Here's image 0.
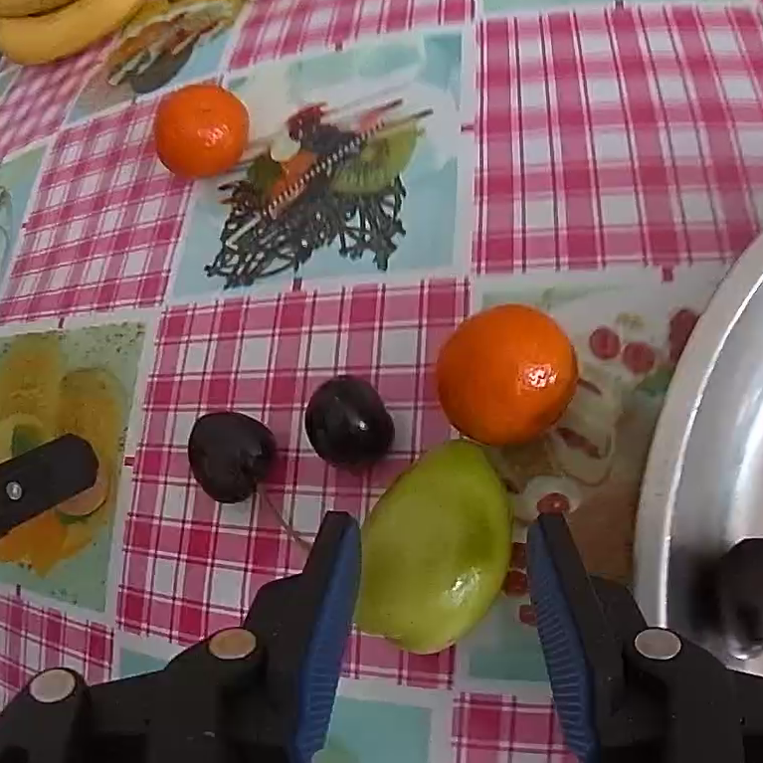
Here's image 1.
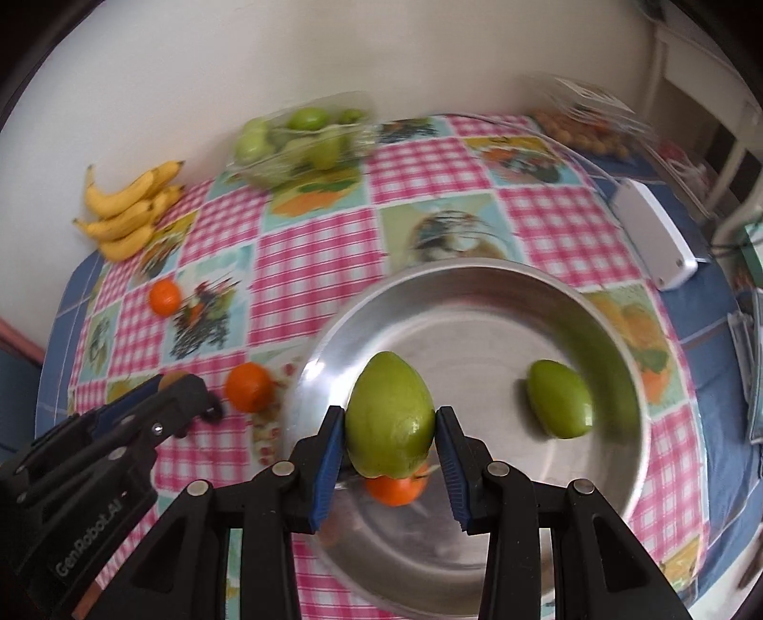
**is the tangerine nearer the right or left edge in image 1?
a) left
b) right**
a)

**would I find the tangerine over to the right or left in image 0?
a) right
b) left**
a)

